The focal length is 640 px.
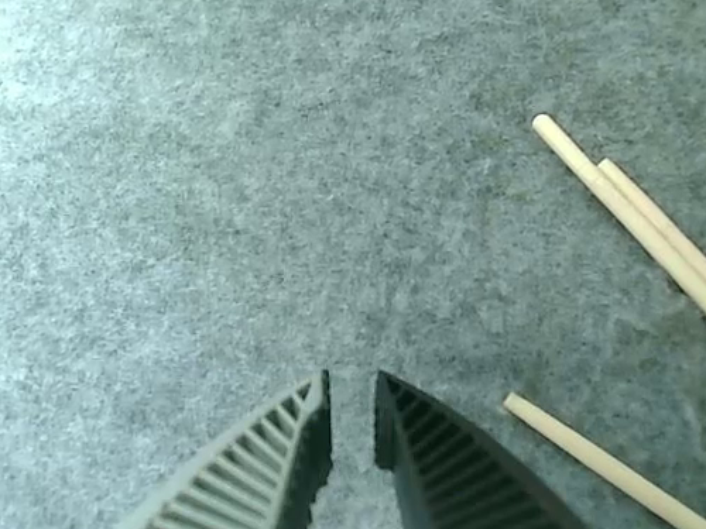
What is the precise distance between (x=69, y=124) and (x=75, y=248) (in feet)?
0.146

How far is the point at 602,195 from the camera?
0.179m

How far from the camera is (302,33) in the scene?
0.215m

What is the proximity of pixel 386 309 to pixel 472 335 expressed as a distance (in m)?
0.026

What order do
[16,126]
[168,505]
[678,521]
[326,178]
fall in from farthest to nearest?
[16,126], [326,178], [678,521], [168,505]

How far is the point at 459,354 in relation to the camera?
177mm

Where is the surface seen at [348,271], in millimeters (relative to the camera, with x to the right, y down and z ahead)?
(-1, 2, 190)

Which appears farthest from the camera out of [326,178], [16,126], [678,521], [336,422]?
[16,126]

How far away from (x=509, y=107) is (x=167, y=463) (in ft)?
0.477

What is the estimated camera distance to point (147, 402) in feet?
0.622

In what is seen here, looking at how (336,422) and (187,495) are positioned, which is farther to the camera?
(336,422)

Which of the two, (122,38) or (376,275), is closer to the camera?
(376,275)

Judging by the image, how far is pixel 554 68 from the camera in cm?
19.6

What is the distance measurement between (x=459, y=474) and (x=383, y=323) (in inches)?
3.39

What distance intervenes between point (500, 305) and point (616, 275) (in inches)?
1.30

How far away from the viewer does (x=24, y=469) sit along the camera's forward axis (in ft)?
0.625

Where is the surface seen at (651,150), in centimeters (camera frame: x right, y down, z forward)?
(8.7, -3.3, 18.4)

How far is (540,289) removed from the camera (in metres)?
0.178

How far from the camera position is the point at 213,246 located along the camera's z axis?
200mm

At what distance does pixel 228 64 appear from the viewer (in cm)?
21.7

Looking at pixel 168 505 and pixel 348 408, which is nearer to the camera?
pixel 168 505

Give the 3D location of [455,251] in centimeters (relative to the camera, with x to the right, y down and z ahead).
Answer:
(3.0, -0.4, 18.5)

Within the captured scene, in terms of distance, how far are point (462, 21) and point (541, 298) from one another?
93 mm
